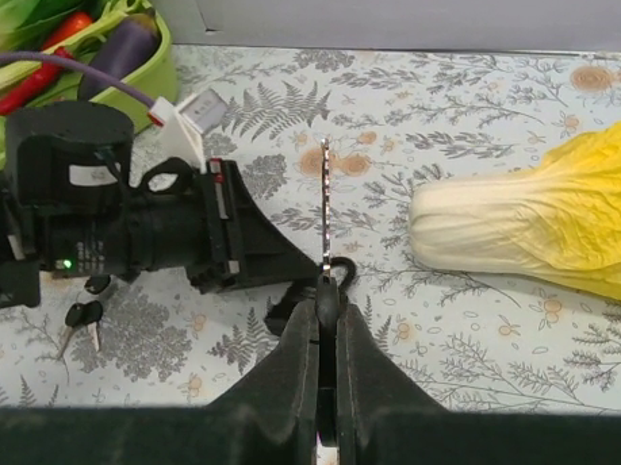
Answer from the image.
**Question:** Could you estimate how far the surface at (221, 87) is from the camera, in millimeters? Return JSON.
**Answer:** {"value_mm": 675}

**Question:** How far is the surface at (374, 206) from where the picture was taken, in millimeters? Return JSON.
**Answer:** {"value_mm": 504}

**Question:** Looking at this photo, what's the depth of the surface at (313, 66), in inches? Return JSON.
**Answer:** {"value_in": 25.7}

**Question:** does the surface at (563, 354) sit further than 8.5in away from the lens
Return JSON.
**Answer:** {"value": true}

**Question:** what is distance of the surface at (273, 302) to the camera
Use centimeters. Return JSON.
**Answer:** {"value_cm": 47.0}

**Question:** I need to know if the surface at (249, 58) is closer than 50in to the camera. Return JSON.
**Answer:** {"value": true}

